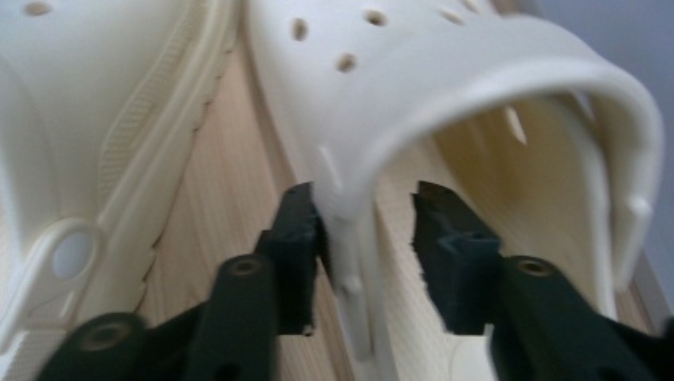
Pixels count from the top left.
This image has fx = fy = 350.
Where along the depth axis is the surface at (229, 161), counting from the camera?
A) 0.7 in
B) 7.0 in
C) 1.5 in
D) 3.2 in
B

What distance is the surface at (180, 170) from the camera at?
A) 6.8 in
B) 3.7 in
A

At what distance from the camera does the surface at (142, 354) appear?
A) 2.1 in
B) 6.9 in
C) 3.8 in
A

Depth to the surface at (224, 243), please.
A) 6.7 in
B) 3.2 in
A

